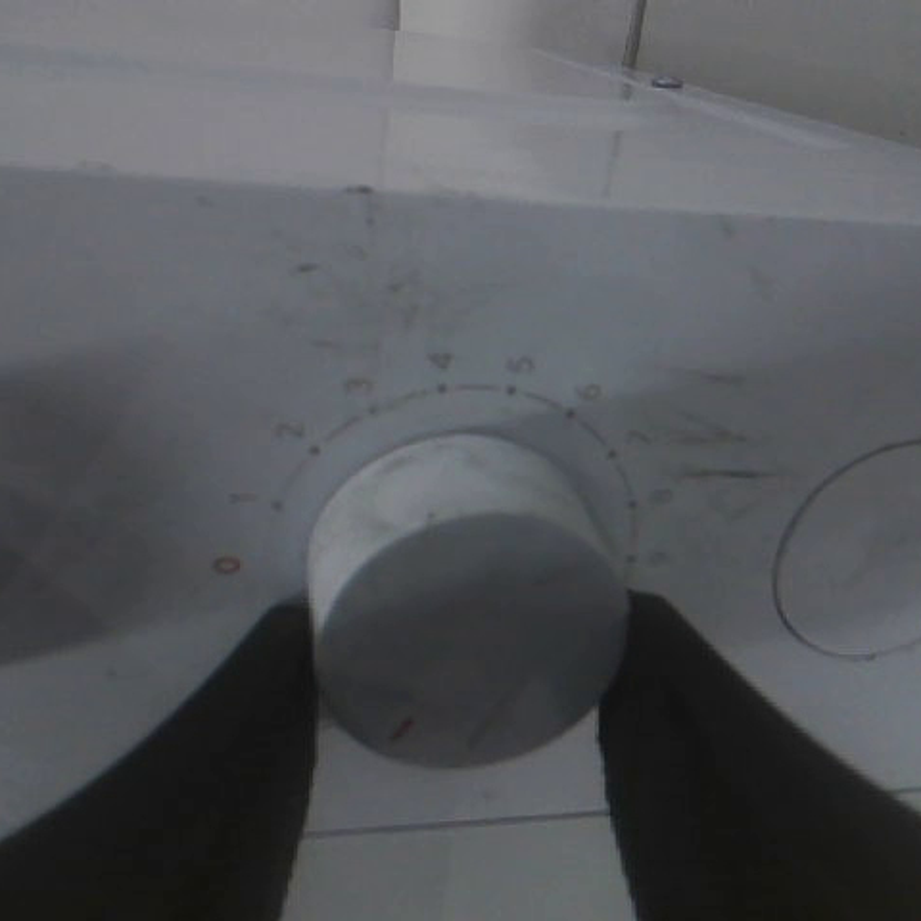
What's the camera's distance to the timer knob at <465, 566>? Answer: The timer knob at <465, 566> sits about 4.0in away.
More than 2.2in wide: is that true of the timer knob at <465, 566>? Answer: No.
